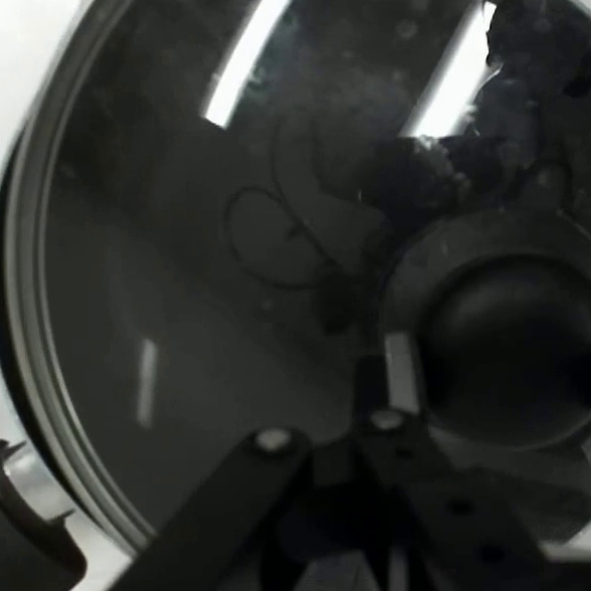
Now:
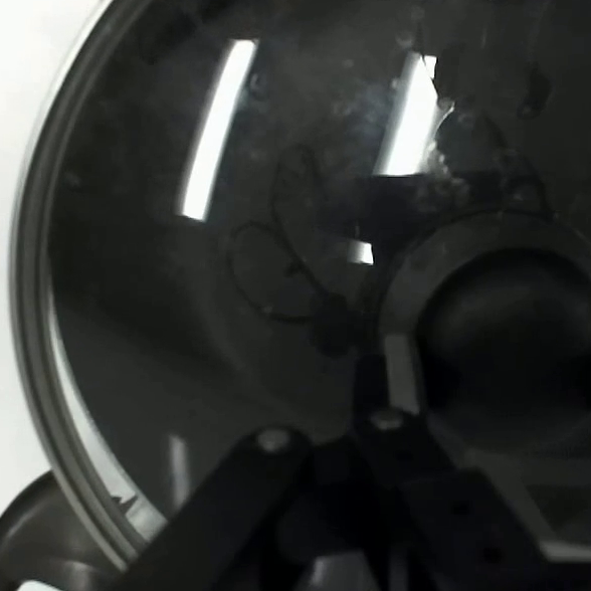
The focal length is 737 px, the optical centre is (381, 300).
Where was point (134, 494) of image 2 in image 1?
[21, 442]
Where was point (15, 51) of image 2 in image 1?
out of view
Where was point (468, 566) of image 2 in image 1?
on the gripper
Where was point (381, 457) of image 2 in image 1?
on the gripper
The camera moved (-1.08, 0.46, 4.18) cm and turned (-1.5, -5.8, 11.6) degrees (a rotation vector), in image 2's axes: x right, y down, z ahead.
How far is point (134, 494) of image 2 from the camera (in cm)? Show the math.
Same point in image 1: (21, 442)
Lens distortion: small
Without the rotation = (21, 442) rotated by (1.5, 5.8, -11.6) degrees = (142, 476)
Parallax in y = 476 − 494 = -18 px
Pixels from centre = 476 − 300 = 176 px
Depth = (focal length × move down − pixels from centre × move ahead) ÷ parallax = (737 × 0.46 − 176 × 4.18) ÷ (-18) = (339.02 − 735.68) ÷ (-18) = -396.66 ÷ (-18) = 22.0 cm
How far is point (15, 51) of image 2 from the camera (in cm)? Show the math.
Same point in image 1: out of view, so can't triangulate
Depth ≈ 28.6 cm
